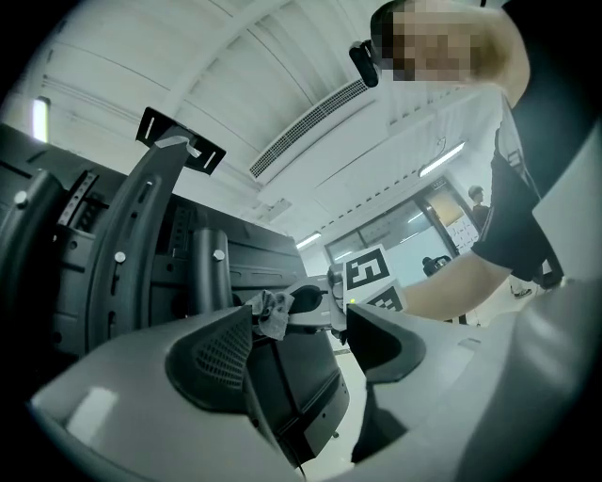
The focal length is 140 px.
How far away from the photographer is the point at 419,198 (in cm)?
282.4

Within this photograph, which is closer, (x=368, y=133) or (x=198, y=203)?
(x=198, y=203)

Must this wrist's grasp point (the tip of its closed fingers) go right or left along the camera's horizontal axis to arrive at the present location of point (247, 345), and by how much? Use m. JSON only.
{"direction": "left", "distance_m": 0.042}

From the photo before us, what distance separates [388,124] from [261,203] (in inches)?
80.21

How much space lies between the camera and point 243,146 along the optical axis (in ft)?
4.190

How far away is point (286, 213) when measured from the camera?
2.317 m

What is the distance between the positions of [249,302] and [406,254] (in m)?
3.668

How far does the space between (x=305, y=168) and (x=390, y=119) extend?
142.0 cm

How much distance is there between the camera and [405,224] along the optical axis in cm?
298.4

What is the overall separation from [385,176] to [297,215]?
1.917 m

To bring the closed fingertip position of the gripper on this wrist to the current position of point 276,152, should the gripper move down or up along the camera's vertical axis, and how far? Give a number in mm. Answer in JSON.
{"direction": "up", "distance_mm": 855}

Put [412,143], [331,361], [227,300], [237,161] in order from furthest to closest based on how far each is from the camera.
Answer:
[412,143] > [237,161] > [331,361] > [227,300]

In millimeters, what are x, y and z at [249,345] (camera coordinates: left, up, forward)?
(33, -71, 78)

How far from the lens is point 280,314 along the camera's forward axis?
175 millimetres

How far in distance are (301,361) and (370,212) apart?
3.557m

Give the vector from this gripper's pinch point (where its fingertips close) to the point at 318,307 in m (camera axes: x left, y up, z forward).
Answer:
(-0.017, -0.044, 0.076)

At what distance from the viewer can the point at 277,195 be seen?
1677 mm

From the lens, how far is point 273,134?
1268 millimetres

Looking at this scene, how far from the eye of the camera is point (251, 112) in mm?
1009

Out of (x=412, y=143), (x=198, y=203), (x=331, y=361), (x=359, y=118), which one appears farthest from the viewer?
(x=412, y=143)

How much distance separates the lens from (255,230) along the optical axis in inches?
19.22

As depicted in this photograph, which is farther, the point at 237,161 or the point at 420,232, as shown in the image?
the point at 420,232

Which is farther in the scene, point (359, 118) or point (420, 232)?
point (420, 232)

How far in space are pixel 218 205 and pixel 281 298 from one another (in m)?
2.069

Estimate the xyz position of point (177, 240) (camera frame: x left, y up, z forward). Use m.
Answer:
(0.217, -0.005, 0.205)

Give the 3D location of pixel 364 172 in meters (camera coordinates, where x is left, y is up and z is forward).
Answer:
(-1.104, 1.120, 2.206)

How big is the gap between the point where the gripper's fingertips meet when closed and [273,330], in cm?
8.7
